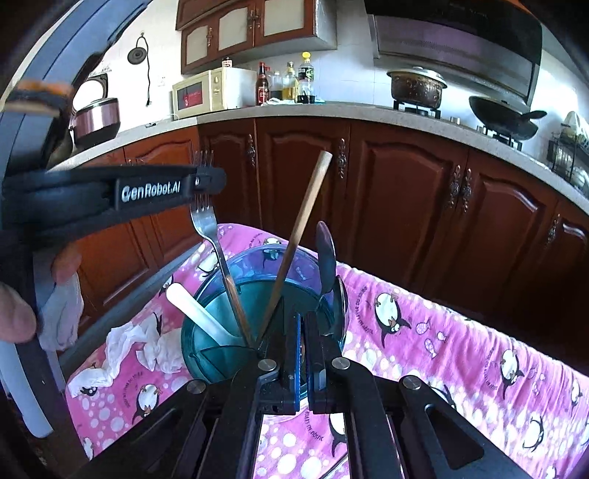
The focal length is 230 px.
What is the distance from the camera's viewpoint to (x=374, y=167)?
2.266 feet

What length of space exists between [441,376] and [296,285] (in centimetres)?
20.8

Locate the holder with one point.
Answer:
[211,363]

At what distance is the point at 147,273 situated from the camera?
1011 mm

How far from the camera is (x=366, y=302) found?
0.270 meters

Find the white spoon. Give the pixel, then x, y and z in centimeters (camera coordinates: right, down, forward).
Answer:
(195,311), at (-7.6, 3.8, 15.6)

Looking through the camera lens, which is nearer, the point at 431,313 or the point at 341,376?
the point at 341,376

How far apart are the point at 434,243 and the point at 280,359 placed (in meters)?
0.814

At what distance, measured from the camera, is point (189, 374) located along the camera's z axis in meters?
0.228

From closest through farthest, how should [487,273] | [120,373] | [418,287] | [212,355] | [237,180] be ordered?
[212,355], [120,373], [487,273], [418,287], [237,180]

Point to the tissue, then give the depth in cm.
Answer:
(147,342), 23.7 cm

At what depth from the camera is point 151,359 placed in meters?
0.222

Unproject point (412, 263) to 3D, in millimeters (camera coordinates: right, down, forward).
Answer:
(451, 7, 808)

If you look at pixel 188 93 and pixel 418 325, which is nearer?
pixel 418 325

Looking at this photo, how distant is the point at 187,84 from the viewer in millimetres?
990

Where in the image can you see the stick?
[299, 226]

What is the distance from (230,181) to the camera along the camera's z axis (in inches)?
41.47

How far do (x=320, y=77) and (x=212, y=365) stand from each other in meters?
1.458

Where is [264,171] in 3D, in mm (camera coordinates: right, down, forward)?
(-143, -392, 930)

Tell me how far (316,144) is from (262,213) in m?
0.440

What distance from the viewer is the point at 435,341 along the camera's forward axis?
222 millimetres

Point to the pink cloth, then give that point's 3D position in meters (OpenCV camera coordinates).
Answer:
(460, 342), at (0.196, 0.097, 0.207)
